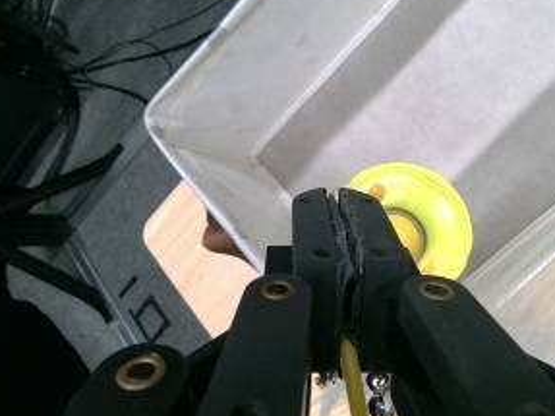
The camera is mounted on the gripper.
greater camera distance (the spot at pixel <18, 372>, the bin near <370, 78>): the spot at pixel <18, 372>
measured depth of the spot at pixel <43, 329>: 138 cm
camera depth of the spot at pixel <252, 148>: 50 cm
